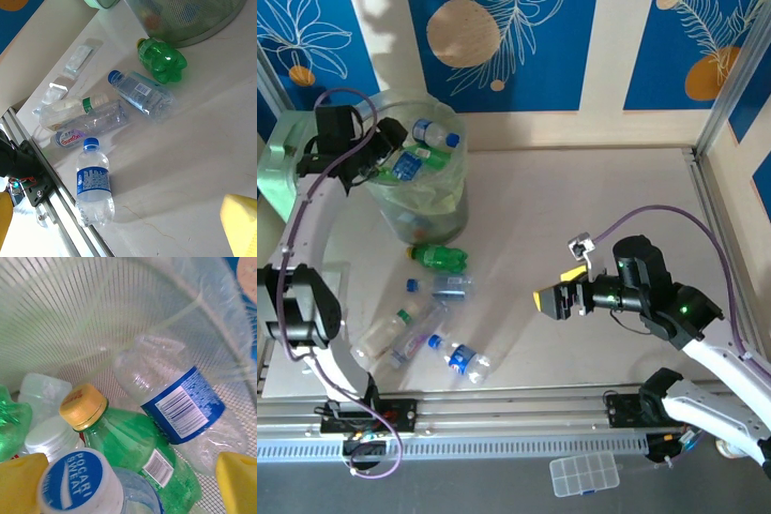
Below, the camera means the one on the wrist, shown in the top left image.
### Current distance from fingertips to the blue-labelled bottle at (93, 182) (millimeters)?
255

